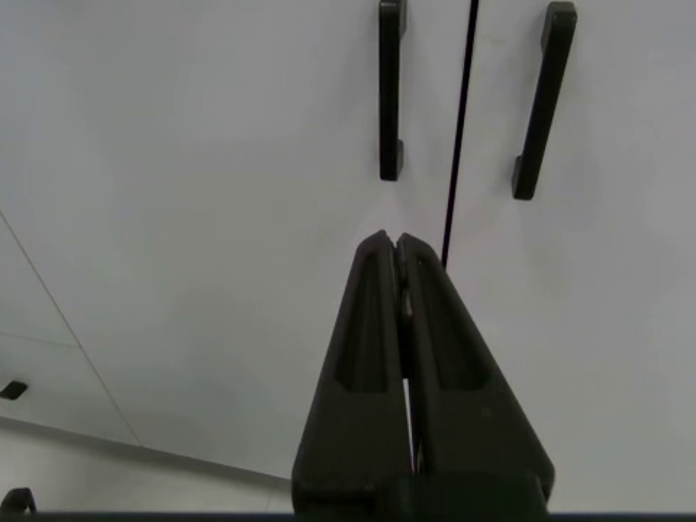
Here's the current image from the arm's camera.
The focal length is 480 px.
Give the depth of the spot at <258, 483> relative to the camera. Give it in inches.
Seen from the camera, the spot at <258, 483> lies at a depth of 28.0 inches.
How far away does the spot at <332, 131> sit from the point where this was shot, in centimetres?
The spot at <332, 131> is at a depth of 26.7 centimetres.
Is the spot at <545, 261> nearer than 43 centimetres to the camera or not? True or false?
True
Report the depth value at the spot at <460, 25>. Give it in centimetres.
The depth of the spot at <460, 25> is 21.6 centimetres.
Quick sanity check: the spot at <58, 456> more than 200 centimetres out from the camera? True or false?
False
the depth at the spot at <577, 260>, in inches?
Seen from the camera, the spot at <577, 260> lies at a depth of 11.1 inches.
